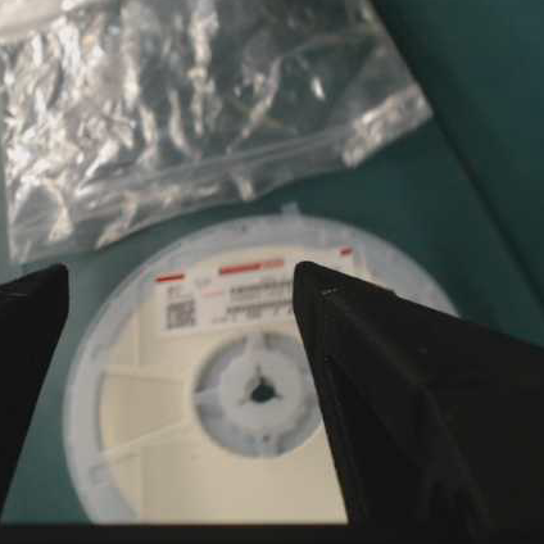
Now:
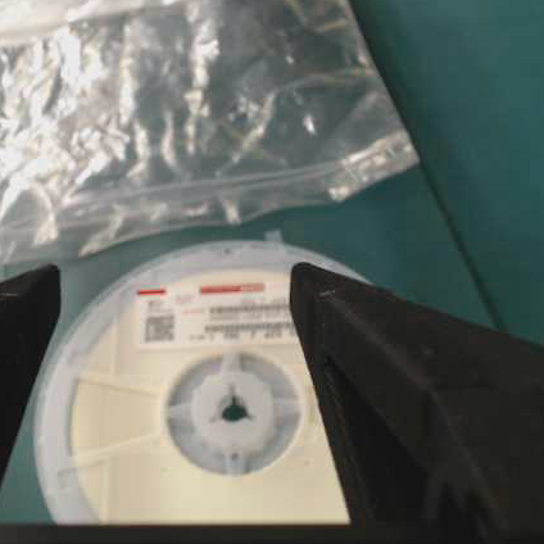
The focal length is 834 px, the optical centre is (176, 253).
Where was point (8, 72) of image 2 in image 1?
[9, 70]
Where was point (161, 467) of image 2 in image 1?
[193, 455]
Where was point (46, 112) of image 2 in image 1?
[51, 106]
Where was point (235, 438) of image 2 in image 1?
[265, 419]
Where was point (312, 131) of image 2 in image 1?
[320, 95]
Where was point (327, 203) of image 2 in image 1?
[342, 169]
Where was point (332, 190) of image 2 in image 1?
[346, 155]
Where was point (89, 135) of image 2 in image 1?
[95, 124]
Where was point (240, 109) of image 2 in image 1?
[245, 81]
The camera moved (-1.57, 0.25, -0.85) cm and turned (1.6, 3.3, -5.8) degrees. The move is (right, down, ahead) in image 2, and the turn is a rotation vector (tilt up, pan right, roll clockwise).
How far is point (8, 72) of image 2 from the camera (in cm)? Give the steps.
Same point in image 1: (9, 70)
Lens distortion: small
Without the rotation = (9, 70) rotated by (-1.6, -3.3, 5.8) degrees = (-22, 74)
Shift in x = -22 - 8 = -30 px
Pixels from centre = -22 - 176 = -198 px
Depth = (focal length · move right - pixels from centre · move ahead) / shift = (834 · (-1.57) - (-198) · (-0.85)) / (-30) = (-1309.38 - 168.3) / (-30) = -1477.68 / (-30) = 49.3 cm
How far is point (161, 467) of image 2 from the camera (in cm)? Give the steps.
Same point in image 1: (193, 455)
Lens distortion: small
Without the rotation = (193, 455) rotated by (-1.6, -3.3, 5.8) degrees = (123, 478)
Shift in x = 123 - 161 = -38 px
Pixels from centre = 123 - 176 = -53 px
Depth = (focal length · move right - pixels from centre · move ahead) / shift = (834 · (-1.57) - (-53) · (-0.85)) / (-38) = (-1309.38 - 45.05) / (-38) = -1354.43 / (-38) = 35.6 cm
